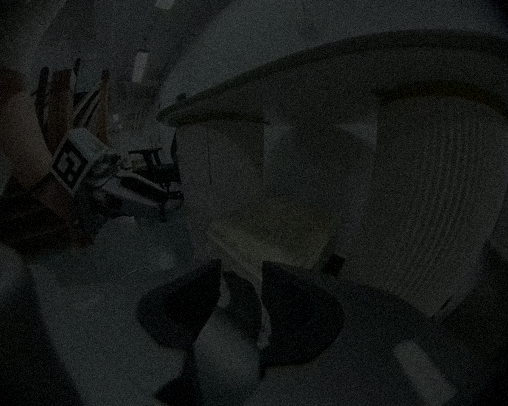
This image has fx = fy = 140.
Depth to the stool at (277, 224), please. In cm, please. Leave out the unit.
35.6
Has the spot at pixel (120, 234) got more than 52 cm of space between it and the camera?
Yes.
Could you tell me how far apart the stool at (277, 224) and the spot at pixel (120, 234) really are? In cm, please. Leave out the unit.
129.1
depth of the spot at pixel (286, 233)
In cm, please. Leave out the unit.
32.6
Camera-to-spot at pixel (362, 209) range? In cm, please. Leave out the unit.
55.8
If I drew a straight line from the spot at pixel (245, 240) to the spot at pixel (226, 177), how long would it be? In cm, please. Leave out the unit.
26.7
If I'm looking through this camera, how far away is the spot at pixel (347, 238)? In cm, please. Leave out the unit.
64.0
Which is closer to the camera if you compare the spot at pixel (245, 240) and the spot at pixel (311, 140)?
spot at pixel (245, 240)
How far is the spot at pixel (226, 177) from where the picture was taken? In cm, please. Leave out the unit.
48.8
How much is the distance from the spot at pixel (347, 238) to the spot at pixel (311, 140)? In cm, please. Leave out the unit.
52.2
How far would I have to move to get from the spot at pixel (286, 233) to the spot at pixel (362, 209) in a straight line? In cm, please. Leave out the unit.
47.8
